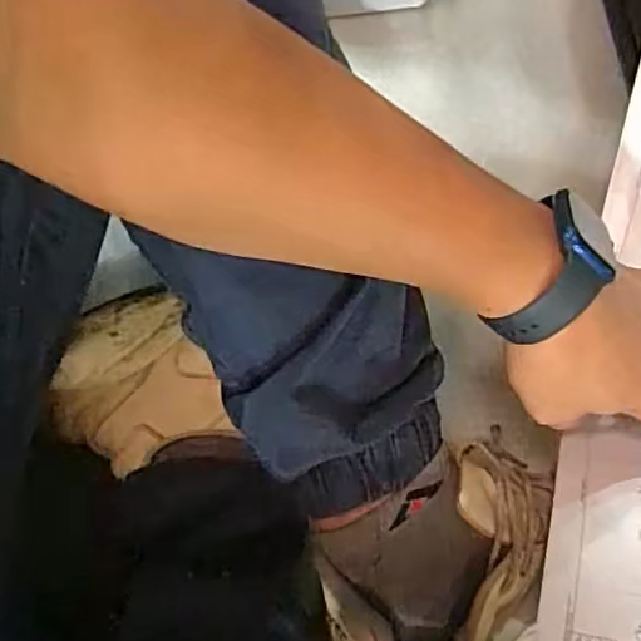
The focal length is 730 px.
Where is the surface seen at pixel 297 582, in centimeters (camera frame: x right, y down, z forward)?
(-1.0, 14.7, 41.8)

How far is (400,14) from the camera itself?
573 mm

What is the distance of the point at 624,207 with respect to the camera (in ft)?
1.518

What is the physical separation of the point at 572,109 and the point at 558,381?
293 mm

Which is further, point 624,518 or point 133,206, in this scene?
point 624,518

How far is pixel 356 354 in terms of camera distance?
0.374 metres

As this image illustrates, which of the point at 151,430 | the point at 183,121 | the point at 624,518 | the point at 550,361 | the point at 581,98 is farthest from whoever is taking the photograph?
the point at 581,98

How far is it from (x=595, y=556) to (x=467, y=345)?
0.643ft

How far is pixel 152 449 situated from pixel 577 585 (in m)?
0.262

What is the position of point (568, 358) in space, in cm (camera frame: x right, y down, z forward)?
(11.6, 1.8, 32.3)

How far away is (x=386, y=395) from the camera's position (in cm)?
38.4

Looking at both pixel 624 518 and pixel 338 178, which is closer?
pixel 338 178

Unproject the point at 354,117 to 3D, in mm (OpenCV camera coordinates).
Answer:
(15, -79, 283)

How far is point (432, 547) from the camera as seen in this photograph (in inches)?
15.58

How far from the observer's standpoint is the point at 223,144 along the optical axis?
0.268 meters

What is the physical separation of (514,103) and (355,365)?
0.944 ft

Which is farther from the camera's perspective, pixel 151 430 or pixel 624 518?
pixel 151 430

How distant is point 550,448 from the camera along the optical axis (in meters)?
0.489

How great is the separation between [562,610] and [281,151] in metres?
0.265

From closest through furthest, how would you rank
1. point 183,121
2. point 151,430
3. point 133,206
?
point 183,121 < point 133,206 < point 151,430

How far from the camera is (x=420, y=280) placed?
31.5cm

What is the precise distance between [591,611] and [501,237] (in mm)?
199

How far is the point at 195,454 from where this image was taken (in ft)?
1.533
